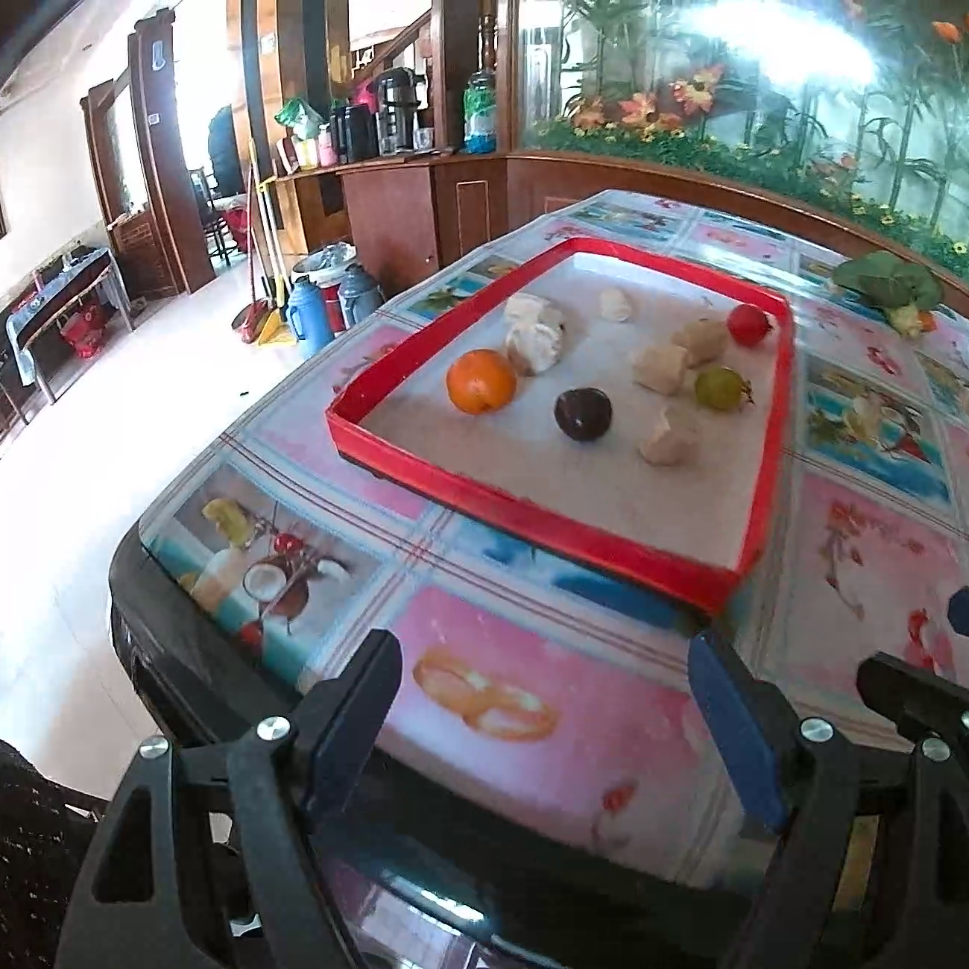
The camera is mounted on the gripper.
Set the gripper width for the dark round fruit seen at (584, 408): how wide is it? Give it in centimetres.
2.8 centimetres
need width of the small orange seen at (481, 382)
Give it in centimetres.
3.5 centimetres
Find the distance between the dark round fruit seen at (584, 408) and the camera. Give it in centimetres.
21.1 centimetres
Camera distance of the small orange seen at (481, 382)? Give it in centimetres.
21.7 centimetres
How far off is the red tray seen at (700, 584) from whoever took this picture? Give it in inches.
6.0 inches
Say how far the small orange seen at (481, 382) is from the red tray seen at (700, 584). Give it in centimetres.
13.9 centimetres
